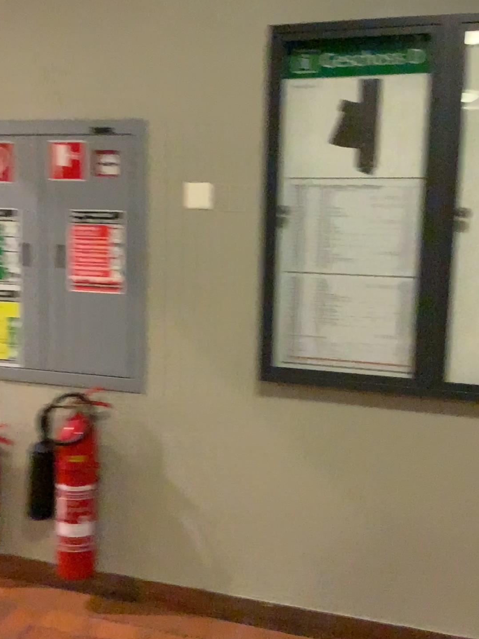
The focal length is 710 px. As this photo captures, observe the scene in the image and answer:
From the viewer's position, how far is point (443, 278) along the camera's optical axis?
86.0 inches

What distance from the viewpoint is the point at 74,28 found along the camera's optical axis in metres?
2.42

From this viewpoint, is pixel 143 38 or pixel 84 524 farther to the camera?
pixel 84 524

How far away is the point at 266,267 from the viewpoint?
7.67ft

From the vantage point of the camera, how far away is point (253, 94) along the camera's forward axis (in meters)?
2.30

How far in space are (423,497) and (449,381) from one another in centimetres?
40

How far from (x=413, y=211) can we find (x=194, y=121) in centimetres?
78

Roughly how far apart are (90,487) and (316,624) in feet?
3.02

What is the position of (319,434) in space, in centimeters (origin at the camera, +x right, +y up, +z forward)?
(27, -38, 237)

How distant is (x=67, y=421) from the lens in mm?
2544

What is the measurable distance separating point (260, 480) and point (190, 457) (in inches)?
10.3

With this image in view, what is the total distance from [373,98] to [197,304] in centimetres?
88

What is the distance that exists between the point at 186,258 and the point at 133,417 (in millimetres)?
613

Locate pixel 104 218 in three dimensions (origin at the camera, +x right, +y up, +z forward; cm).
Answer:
(-48, 36, 247)

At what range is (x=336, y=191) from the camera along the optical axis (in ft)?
7.35

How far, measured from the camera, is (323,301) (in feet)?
7.56

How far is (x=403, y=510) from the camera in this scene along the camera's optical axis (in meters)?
2.32

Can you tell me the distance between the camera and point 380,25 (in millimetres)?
2127

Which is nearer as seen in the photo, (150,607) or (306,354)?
(306,354)

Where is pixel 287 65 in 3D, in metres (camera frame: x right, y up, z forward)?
(0.15, 0.80, 2.22)

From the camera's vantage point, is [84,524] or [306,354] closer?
[306,354]
